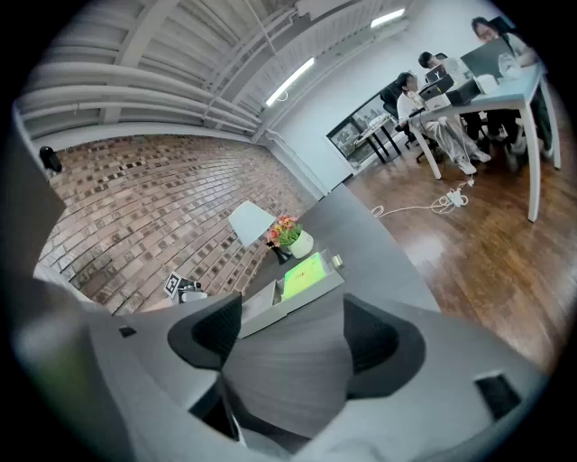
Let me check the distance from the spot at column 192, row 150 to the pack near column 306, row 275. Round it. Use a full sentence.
Measured in 3D, the distance from the spot at column 192, row 150 to the pack near column 306, row 275 is 1.7 m.

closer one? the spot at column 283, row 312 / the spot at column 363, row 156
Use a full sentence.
Between the spot at column 283, row 312 and the spot at column 363, row 156, the one that comes first in depth is the spot at column 283, row 312.

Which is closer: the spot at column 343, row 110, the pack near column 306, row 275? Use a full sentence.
Of the spot at column 343, row 110 and the pack near column 306, row 275, nearest the camera position is the pack near column 306, row 275.

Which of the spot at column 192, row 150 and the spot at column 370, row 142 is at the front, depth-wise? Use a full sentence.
Between the spot at column 192, row 150 and the spot at column 370, row 142, the lens is nearest to the spot at column 192, row 150.

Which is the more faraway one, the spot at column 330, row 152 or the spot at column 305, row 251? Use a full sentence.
Comparing the spot at column 305, row 251 and the spot at column 330, row 152, the more distant object is the spot at column 330, row 152.

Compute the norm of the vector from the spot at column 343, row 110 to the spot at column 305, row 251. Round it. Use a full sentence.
As the crow flies, the spot at column 343, row 110 to the spot at column 305, row 251 is 3.9 m.

